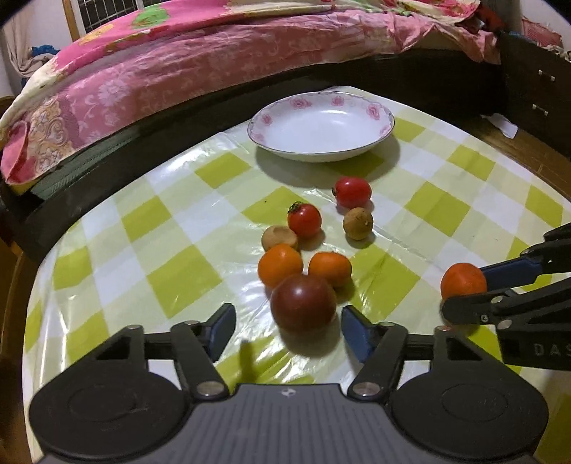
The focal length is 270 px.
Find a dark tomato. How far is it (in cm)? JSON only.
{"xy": [303, 302], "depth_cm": 15.3}
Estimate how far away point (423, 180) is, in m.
0.252
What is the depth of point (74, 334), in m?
0.179
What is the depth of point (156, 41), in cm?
26.3
